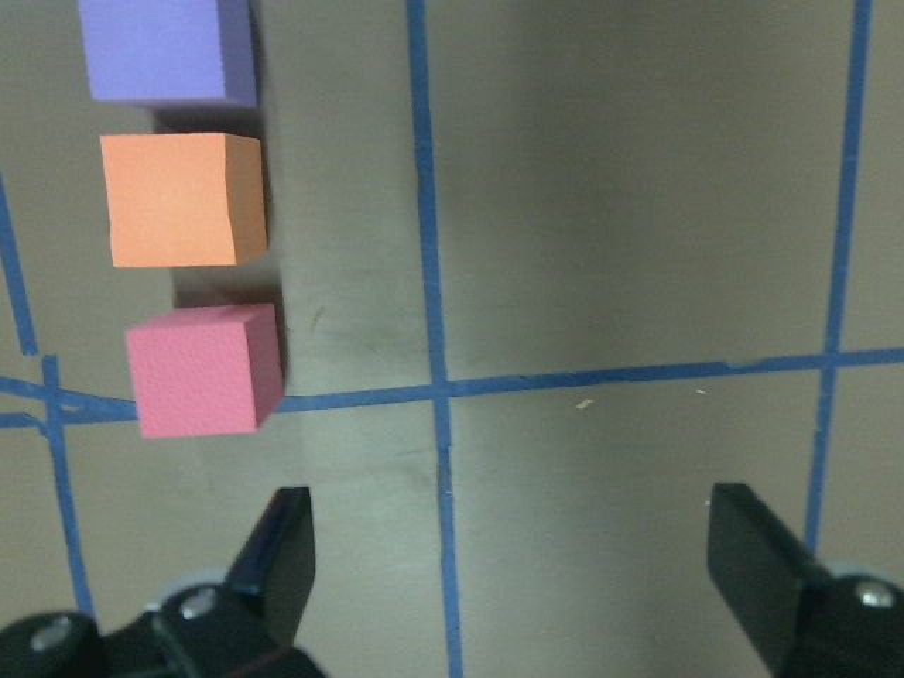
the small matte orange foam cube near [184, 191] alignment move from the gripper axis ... 14.7 centimeters left, 7.4 centimeters up
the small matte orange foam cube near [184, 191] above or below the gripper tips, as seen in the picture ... above
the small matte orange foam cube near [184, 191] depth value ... 31.1 centimeters
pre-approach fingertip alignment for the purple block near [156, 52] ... 15.3 centimeters left, 13.5 centimeters up
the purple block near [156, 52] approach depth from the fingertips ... 16.4 centimeters
